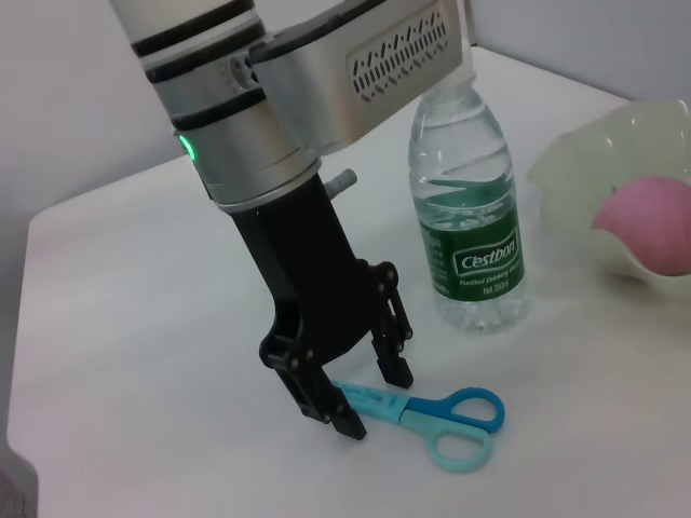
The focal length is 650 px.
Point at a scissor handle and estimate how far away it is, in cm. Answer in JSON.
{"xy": [430, 426], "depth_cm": 36.1}
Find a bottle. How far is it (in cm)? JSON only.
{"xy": [461, 172], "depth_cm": 35.8}
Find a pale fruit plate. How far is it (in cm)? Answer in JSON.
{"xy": [639, 140], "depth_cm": 49.6}
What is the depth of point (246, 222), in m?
0.292
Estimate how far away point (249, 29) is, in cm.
26.1
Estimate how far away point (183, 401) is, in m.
0.435
